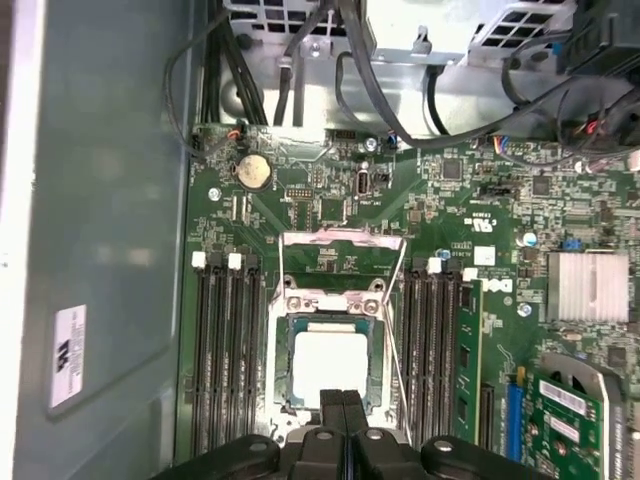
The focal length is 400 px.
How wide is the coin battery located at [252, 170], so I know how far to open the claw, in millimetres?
Something like 23 millimetres.
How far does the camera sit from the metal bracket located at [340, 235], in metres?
Around 0.243 metres.
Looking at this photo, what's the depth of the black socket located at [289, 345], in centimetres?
Approximately 23.6 centimetres.
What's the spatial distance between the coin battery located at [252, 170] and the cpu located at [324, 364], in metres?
Around 0.122 metres, point to point.
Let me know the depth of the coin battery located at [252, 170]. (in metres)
It's roughly 0.238 metres from the lens.
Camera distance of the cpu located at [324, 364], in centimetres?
Depth: 23.2 centimetres.
